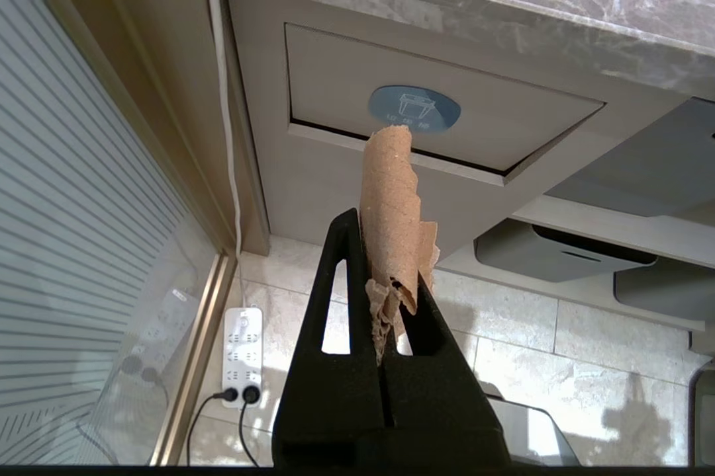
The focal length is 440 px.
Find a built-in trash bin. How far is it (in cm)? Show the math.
Location: (430, 125)
Opposite edges: (286, 71), (559, 134)
Span in pixels = √((559 - 286)² + (134 - 71)²) = 280 px
Actual span ≈ 30.1 cm
Depth = focal length × actual span / span in pixels = 440 × 30.1 / 280 = 47.3 cm
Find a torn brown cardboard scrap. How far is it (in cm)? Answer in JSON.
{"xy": [391, 217], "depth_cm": 8.4}
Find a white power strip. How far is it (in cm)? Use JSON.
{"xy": [242, 347], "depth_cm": 103.8}
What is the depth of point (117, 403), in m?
0.617
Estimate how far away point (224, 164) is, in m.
0.605
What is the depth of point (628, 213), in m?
0.714
